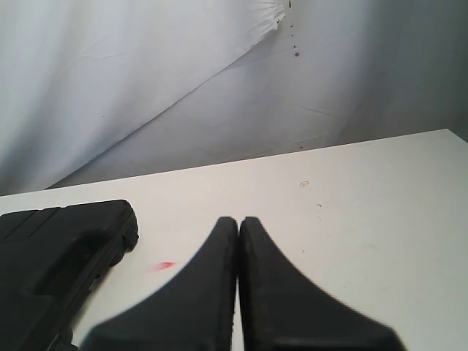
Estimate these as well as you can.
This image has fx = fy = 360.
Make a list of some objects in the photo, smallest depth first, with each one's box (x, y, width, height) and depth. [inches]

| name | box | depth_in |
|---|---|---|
| black plastic case | [0, 200, 138, 151] | 16.8 |
| white plastic sheet | [56, 0, 412, 186] | 35.3 |
| white plastic sheet | [0, 0, 284, 194] | 36.2 |

